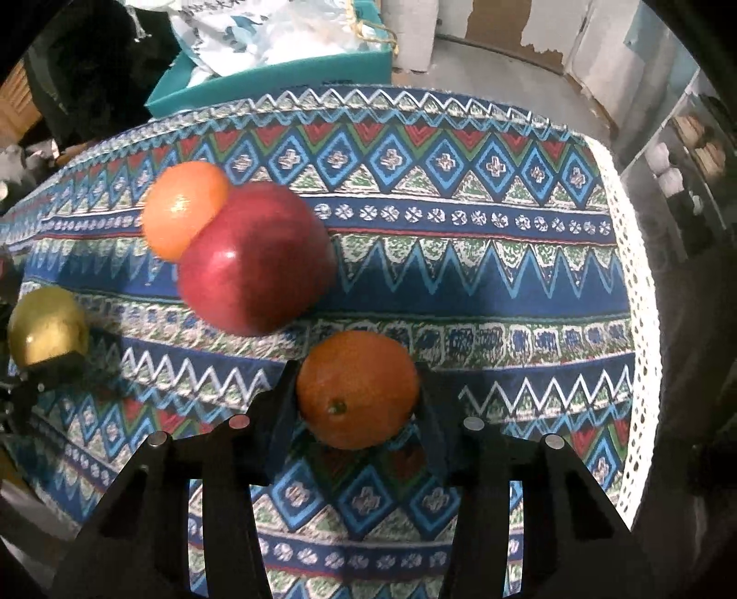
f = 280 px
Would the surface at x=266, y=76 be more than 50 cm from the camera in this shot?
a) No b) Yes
a
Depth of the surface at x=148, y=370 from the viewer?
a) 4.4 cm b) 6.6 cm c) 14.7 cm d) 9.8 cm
c
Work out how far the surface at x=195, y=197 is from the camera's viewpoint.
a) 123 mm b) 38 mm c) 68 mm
a
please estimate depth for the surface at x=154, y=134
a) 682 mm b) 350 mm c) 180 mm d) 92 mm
c
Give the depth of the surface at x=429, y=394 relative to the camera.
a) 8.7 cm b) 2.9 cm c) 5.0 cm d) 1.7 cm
a
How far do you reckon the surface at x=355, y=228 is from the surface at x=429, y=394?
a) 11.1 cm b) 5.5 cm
a
